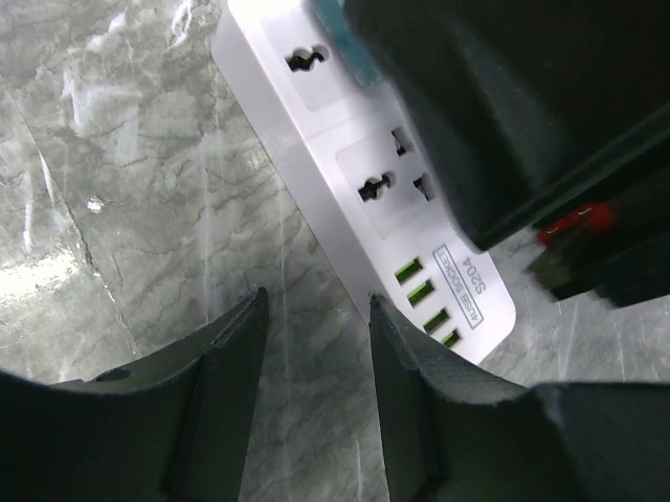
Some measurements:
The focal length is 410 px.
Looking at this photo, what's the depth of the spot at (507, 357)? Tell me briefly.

Roughly 20.2 centimetres.

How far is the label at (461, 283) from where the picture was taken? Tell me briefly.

Estimated at 15.4 centimetres.

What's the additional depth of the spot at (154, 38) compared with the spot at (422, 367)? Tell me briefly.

Just about 6.5 centimetres.

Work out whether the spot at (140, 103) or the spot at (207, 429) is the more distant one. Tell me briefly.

The more distant is the spot at (140, 103).

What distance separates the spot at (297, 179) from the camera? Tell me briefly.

It's about 15.1 centimetres away.

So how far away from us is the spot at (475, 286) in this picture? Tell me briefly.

Its depth is about 15.7 centimetres.

